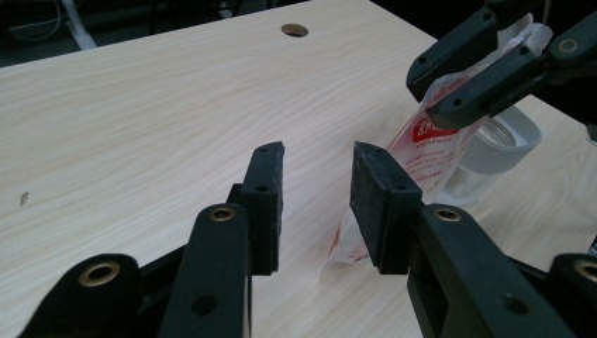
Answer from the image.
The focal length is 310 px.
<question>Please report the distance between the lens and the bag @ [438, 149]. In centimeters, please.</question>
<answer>16.2</answer>
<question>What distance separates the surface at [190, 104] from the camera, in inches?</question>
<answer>15.1</answer>
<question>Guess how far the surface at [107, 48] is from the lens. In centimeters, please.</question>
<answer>42.8</answer>
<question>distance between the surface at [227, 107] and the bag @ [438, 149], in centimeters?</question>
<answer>29.0</answer>
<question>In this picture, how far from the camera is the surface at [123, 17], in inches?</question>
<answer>60.7</answer>
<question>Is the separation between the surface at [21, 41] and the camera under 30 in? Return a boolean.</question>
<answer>False</answer>
